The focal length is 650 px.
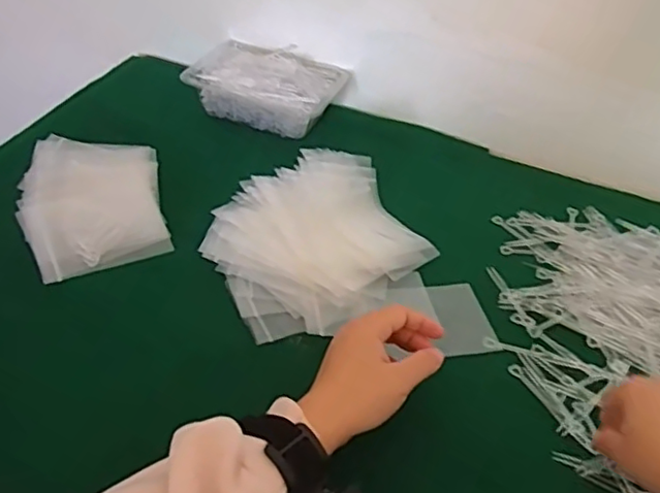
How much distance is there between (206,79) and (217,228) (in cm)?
23.9

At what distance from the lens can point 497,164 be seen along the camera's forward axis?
31.04 inches

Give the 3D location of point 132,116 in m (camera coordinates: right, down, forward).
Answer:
(-0.234, -0.155, 0.764)

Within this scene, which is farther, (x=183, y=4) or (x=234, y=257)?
(x=183, y=4)

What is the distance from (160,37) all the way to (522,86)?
0.597 metres

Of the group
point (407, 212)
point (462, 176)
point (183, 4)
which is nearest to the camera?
point (407, 212)

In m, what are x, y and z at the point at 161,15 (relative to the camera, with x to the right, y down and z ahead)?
(-0.277, -0.379, 1.058)

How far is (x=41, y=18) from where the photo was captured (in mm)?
994

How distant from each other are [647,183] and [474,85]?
0.235 meters

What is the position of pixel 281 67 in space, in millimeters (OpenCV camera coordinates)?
(-58, -214, 776)

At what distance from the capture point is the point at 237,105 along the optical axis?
2.515ft

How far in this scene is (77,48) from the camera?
1035mm

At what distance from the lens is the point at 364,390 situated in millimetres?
447

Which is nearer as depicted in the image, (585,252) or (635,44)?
(585,252)

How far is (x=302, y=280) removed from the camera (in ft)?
1.909

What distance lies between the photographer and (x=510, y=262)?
652mm

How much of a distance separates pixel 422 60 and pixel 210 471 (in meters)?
0.634

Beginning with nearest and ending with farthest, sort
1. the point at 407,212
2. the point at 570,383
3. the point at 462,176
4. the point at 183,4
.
the point at 570,383 → the point at 407,212 → the point at 462,176 → the point at 183,4

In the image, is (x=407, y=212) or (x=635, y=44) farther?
(x=635, y=44)

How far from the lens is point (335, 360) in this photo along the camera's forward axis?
0.471 meters

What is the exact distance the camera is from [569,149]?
80.2 cm

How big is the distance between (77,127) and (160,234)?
0.202 m

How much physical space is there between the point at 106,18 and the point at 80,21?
42 mm
